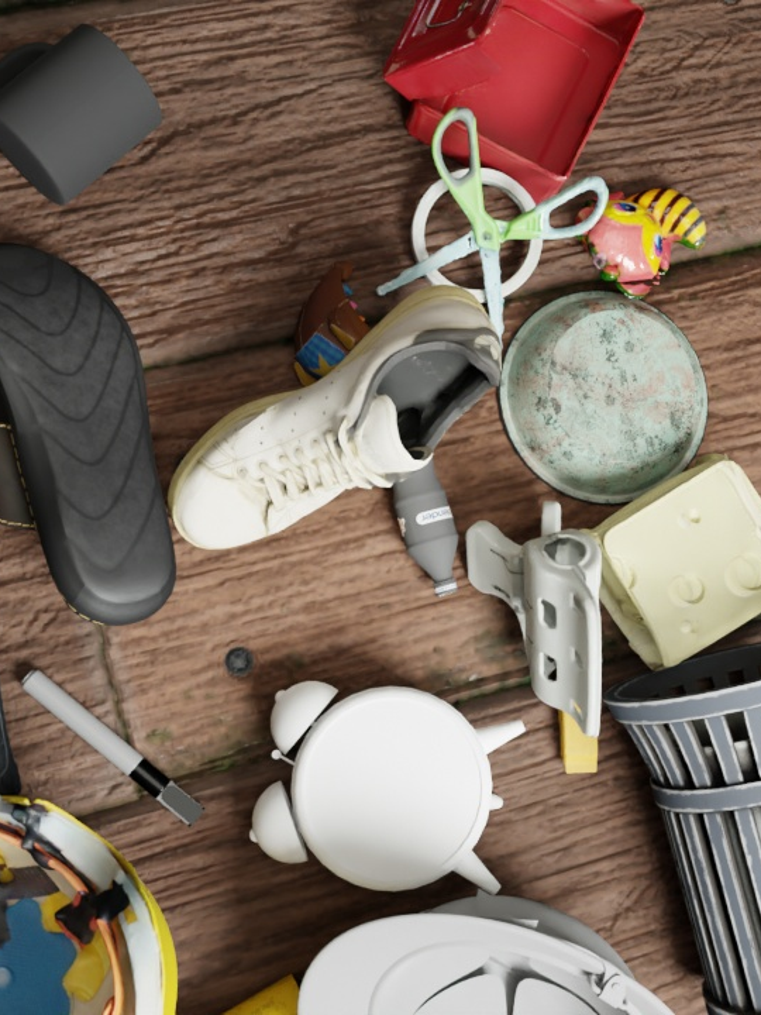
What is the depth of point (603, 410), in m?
0.89
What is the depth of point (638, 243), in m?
0.90
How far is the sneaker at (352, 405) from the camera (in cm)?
80.7
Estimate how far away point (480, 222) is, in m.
0.87
